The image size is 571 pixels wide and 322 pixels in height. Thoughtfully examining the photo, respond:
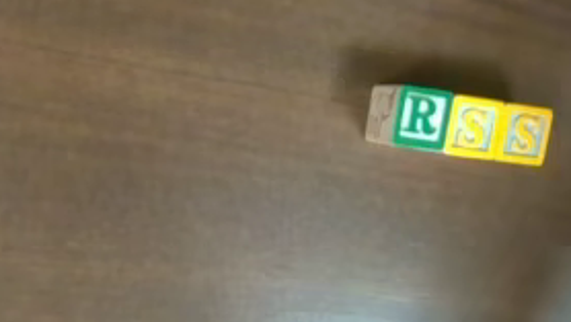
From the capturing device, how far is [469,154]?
1.197ft

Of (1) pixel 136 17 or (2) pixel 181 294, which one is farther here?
(2) pixel 181 294

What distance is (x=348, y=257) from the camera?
15.00 inches

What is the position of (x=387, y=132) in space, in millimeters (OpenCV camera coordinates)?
(51, -14, 355)

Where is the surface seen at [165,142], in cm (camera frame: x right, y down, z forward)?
(-6.2, -0.9, 33.9)

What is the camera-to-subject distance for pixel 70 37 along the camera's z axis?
12.53 inches

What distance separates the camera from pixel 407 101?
0.350 meters

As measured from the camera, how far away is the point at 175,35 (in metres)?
0.336

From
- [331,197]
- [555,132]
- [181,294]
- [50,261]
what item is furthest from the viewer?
[555,132]

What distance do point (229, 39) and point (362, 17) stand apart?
0.074m

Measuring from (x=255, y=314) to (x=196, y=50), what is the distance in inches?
5.76

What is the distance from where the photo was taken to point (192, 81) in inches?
13.41

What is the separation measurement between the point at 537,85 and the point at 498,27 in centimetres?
4.2

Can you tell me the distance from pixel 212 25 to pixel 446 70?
0.443 feet

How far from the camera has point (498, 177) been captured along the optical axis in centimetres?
40.8

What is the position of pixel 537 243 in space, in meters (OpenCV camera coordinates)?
(0.151, 0.051, 0.423)

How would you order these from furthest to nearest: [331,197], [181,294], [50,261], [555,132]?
[555,132] → [331,197] → [181,294] → [50,261]

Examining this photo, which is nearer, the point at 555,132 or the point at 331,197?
the point at 331,197

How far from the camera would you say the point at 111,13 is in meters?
0.324

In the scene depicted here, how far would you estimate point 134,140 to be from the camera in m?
0.333

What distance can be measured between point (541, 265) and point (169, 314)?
23.1 centimetres

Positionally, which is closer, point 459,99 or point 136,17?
point 136,17

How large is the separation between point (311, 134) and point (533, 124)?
11.7cm
